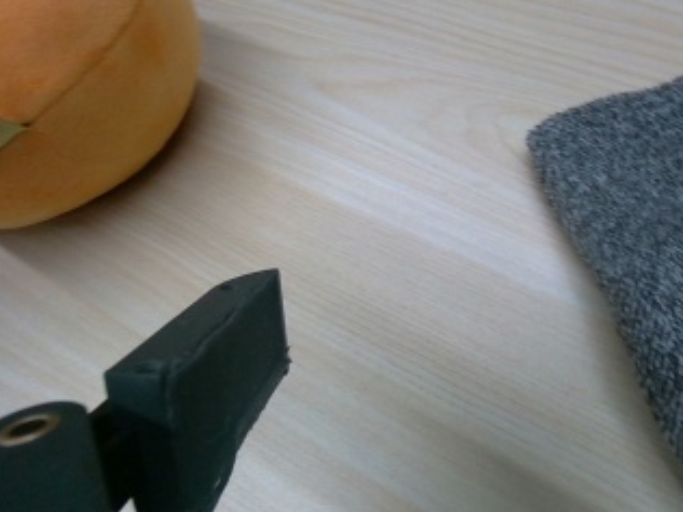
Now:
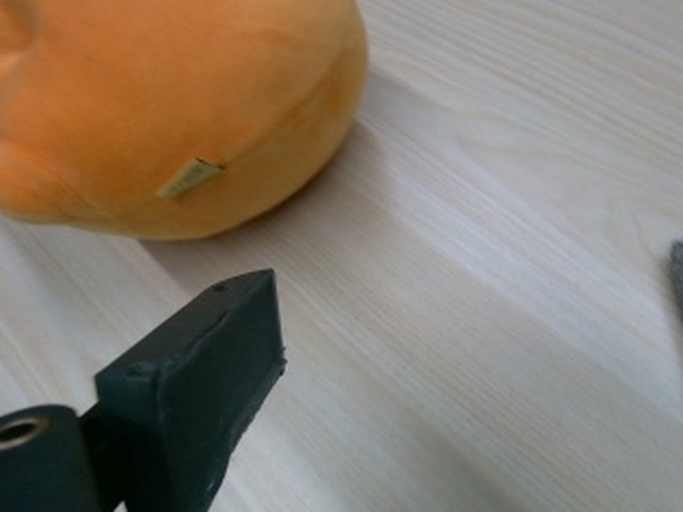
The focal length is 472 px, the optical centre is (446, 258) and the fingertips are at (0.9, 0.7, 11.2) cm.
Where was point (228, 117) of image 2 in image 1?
[14, 68]
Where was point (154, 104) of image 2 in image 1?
out of view
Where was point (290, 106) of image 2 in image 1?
[89, 52]
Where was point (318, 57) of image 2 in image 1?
[115, 0]
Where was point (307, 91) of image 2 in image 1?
[108, 36]
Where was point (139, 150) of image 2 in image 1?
out of view
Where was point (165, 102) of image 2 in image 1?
out of view
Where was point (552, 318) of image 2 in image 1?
[421, 228]
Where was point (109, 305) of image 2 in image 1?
out of view
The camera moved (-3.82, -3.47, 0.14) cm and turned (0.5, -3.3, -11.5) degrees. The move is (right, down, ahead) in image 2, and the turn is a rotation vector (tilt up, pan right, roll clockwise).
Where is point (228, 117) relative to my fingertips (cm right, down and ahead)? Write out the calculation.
Match in image 1: (14, 68)
Lens distortion: small
With the camera's turn undone = (14, 68) rotated by (-0.5, 3.3, 11.5) degrees = (106, 6)
Shift in x = 106 - 228 = -122 px
Pixels from centre = 106 - 446 = -340 px
Depth = (focal length * move right - pixels from centre * move ahead) / shift = (472 * (-3.82) - (-340) * 0.14) / (-122) = (-1803.04 - (-47.6)) / (-122) = -1755.44 / (-122) = 14.4 cm
Right of the camera = (x - centre x) * depth / focal length = (228 - 446) * 14.4 / 472 = -6.7 cm
Down from the camera = (y - centre y) * depth / focal length = (117 - 258) * 14.4 / 472 = -4.3 cm
From the fingertips = (right, down, depth) - fingertips = (-6.7, -4.3, 14.4) - (0.9, 0.7, 11.2) = (-7.6, -5.0, 3.2) cm
Between the fingers? no
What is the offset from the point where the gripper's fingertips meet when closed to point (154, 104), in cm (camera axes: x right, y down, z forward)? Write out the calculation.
Match in image 1: out of view, so can't triangulate
Estimated depth ~ 14.0 cm
Right of the camera = (x - centre x) * depth / focal length = (154 - 446) * 14.0 / 472 = -8.7 cm
Down from the camera = (y - centre y) * depth / focal length = (104 - 258) * 14.0 / 472 = -4.6 cm
From the fingertips = (right, down, depth) - fingertips = (-8.7, -4.6, 14.0) - (0.9, 0.7, 11.2) = (-9.6, -5.3, 2.8) cm
Between the fingers? no
